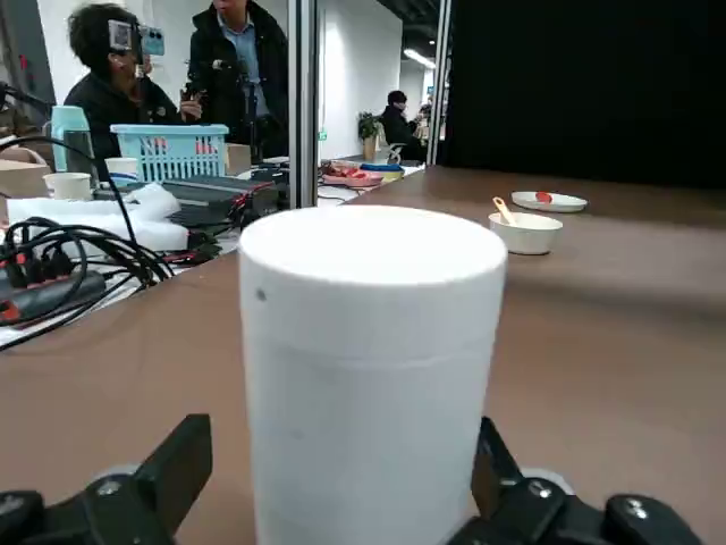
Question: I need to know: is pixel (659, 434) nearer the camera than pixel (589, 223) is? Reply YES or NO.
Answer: YES

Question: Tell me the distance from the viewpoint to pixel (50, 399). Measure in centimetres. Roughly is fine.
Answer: 32 cm

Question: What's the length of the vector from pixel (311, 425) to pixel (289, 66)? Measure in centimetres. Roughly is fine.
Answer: 75 cm

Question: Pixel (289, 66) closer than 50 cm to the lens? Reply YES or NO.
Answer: NO

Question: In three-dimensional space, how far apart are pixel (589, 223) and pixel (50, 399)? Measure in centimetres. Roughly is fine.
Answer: 98 cm

